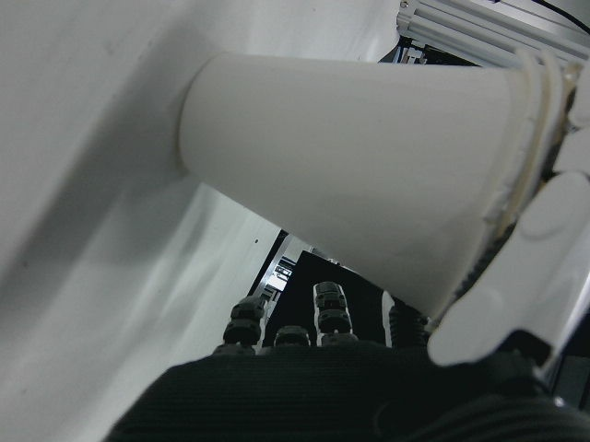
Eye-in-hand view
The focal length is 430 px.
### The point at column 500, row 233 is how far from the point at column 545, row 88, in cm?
3.3 cm

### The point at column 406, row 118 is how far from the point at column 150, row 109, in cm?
7.7 cm

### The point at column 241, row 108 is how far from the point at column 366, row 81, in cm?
4.1 cm

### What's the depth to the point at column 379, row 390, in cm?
8.0 cm

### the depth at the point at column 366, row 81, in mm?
117 mm

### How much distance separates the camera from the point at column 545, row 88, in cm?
9.3 cm

